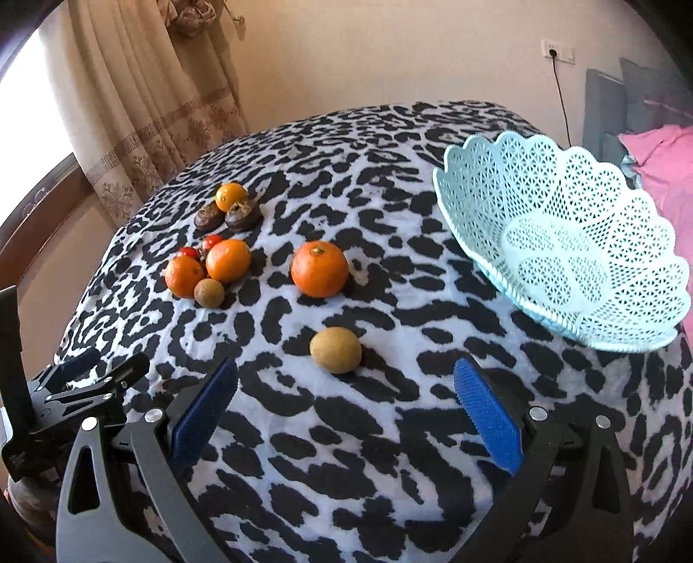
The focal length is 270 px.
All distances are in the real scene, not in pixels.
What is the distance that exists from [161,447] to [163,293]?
0.24m

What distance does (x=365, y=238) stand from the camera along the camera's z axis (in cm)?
21.5

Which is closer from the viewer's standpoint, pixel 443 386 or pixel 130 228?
pixel 443 386

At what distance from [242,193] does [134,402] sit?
250 millimetres

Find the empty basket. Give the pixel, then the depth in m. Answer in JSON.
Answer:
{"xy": [563, 243], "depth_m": 0.161}

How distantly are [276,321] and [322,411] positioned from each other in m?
0.07

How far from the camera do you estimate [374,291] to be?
0.18m

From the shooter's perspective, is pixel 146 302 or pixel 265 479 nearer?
pixel 265 479

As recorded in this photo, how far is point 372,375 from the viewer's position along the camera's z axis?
0.14 metres

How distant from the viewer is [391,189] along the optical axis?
0.25 meters

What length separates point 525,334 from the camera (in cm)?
13.3

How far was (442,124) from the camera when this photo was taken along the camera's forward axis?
1.112ft

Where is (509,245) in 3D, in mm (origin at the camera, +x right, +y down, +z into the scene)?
(128, -30, 175)

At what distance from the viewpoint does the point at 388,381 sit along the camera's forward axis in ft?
0.46

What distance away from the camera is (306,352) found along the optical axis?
16.4 centimetres

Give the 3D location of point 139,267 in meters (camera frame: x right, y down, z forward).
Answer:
(-0.282, -0.023, 0.290)

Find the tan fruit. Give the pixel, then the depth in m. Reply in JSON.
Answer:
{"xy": [336, 350], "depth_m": 0.139}

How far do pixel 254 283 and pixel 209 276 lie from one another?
0.05 metres

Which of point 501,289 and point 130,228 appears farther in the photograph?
point 130,228
